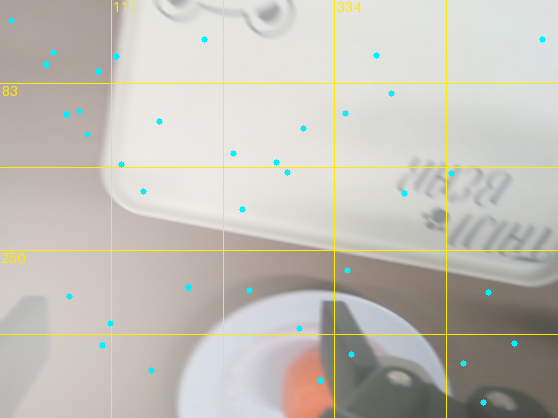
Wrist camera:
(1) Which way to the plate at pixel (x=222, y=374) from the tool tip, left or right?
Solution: right
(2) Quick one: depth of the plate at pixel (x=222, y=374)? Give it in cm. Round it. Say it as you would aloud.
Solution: thirty-eight centimetres
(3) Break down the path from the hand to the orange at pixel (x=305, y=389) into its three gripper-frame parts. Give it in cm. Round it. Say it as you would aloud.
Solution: eight centimetres to the right; fourteen centimetres down; eighteen centimetres forward
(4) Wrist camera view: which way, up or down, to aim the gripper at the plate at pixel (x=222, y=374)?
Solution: down
